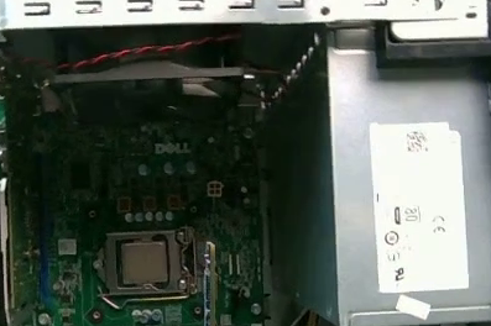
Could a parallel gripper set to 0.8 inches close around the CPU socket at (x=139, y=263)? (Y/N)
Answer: N
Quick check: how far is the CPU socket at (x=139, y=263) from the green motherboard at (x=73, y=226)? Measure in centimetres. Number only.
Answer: 5.6
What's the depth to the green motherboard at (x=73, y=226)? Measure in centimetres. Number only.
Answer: 36.3
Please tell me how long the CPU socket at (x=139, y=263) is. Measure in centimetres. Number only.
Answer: 7.3
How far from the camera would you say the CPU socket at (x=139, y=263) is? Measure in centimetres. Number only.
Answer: 35.8
